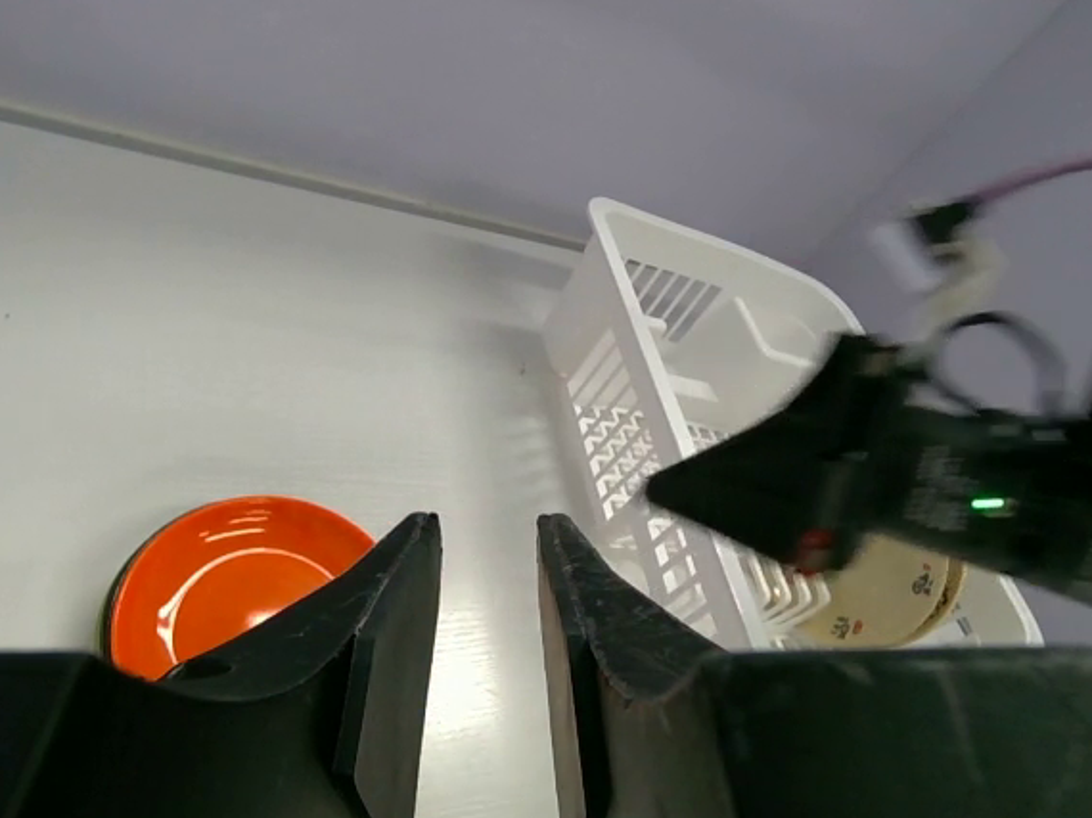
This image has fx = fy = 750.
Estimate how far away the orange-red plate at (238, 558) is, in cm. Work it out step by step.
Physical span ~ 13.0 cm
Opposite edges: (103, 633), (328, 512)
Span in the image = sqrt((328 - 103)**2 + (633 - 512)**2) = 255 px
Distance = focal length * physical span / span in the image = 750 * 13.0 / 255 = 38.2 cm
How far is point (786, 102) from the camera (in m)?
0.80
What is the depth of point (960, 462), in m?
0.27
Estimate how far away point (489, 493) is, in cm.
56.8
